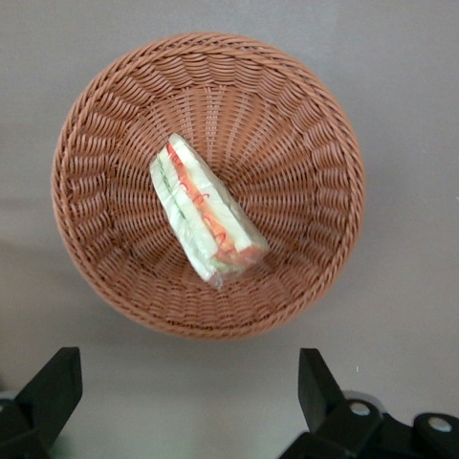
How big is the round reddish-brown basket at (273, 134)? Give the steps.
Physical size ~ 28.6 cm
Edge pixels: (54, 165), (362, 206)
Apparent size = sqrt((362 - 54)**2 + (206 - 165)**2) = 311 px
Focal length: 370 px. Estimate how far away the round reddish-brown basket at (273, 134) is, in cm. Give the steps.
Depth = focal length * physical size / apparent size = 370 * 28.6 / 311 = 34.0 cm
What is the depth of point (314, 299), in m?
0.371
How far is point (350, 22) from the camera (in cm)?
33.9
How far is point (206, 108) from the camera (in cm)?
36.0
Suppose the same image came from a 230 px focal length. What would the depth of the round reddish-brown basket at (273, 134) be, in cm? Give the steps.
Depth = focal length * physical size / apparent size = 230 * 28.6 / 311 = 21.2 cm
